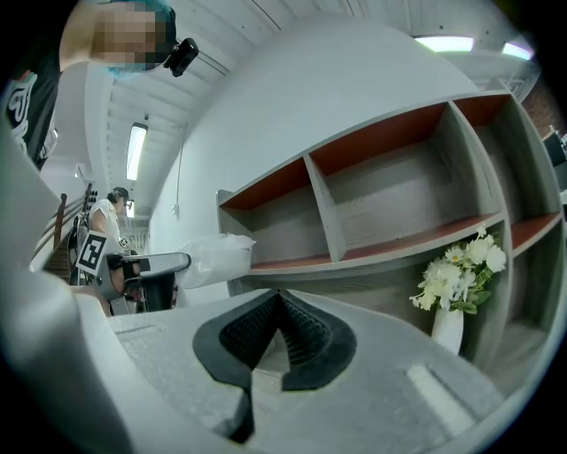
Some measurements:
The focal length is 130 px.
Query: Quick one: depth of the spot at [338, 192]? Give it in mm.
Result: about 325 millimetres
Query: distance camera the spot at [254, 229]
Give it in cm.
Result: about 48.1 centimetres
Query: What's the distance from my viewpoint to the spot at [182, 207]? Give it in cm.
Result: about 98.1 centimetres
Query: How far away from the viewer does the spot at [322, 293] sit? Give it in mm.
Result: about 331 millimetres
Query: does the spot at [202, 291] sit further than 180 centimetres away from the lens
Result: no
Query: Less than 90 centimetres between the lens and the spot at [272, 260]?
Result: yes
